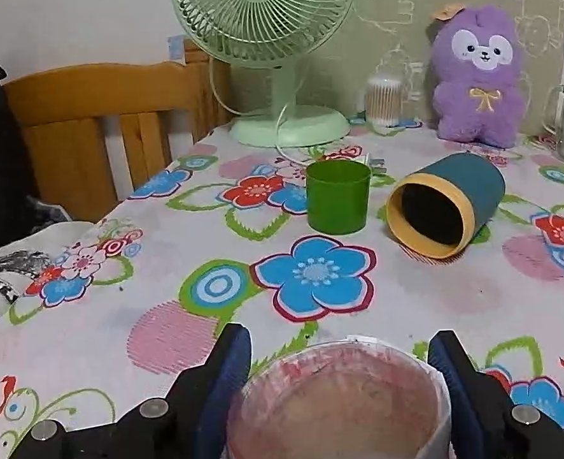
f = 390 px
In camera coordinates, the spot at pixel (38,285) has a depth of twenty-seven centimetres.
The spot at pixel (46,292) lies at roughly twenty-six centimetres from the camera.
Looking at the spot at pixel (426,199) and the spot at pixel (205,76), what sits nearer the lens is the spot at pixel (426,199).
Relative to the camera, the spot at pixel (522,305) sits at a depth of twenty-two centimetres.
The direct distance between the spot at pixel (93,72) and the spot at pixel (46,292) works out to fifty-six centimetres.
The nearer to the camera, of the spot at pixel (153,213) and the spot at pixel (93,72), is the spot at pixel (153,213).
In the real scene, the spot at pixel (522,305) and the spot at pixel (426,199) are separated by twelve centimetres, point to point.
